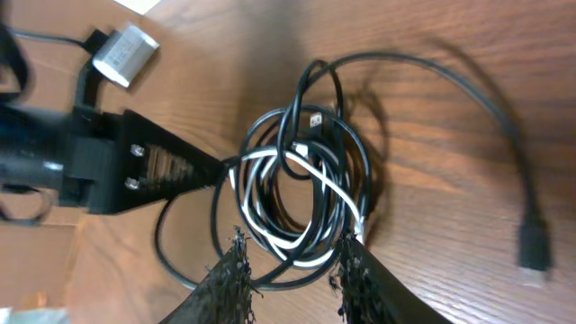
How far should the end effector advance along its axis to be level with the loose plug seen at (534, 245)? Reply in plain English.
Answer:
The along-axis distance from the fingertips to the loose plug seen at (534, 245) works out to 39 mm.
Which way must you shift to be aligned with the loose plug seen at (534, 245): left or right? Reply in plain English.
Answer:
Relative to my fingers, the loose plug seen at (534, 245) is on my right.
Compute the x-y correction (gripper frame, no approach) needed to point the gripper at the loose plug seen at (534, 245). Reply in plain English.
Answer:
In the gripper frame, pointing the fingers straight at the loose plug seen at (534, 245) calls for a shift of 120 mm right and 24 mm down.
